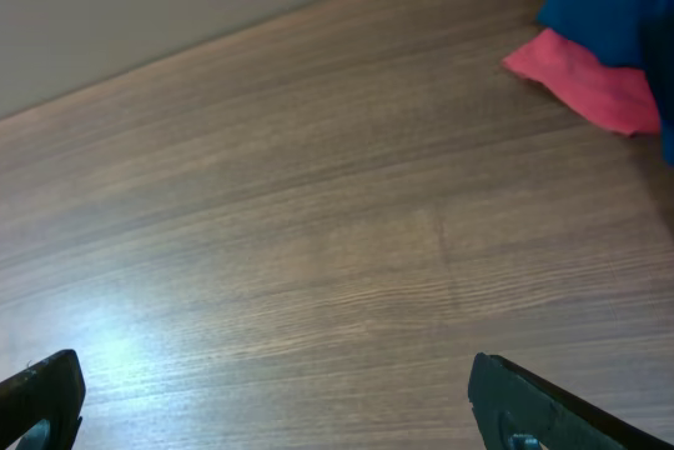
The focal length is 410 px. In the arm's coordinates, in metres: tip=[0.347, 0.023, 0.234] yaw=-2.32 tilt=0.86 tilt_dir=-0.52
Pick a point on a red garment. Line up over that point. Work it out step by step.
Red garment: at (605, 93)
Spot straight below the gripper: (363, 389)
Offset right in the image ≈ 0.221 m
Offset up in the image ≈ 0.233 m
Image right, in the arm's axes = (cos(yaw), sin(yaw)) = (cos(-2.32), sin(-2.32)) = (-0.681, -0.732)
Image up, in the arm's axes = (-sin(yaw), cos(yaw)) = (0.732, -0.681)
Move = offset right × image right + offset up × image up = 0.221 × (-0.681, -0.732) + 0.233 × (0.732, -0.681) = (0.020, -0.320) m
Target = tip + move = (0.347, 0.023) + (0.020, -0.320) = (0.367, -0.297) m
Distance to move = √(0.020² + (-0.320)²) = 0.321 m
Lined up before moving (within 0.02 m)? 0.321 ≥ 0.02, so no
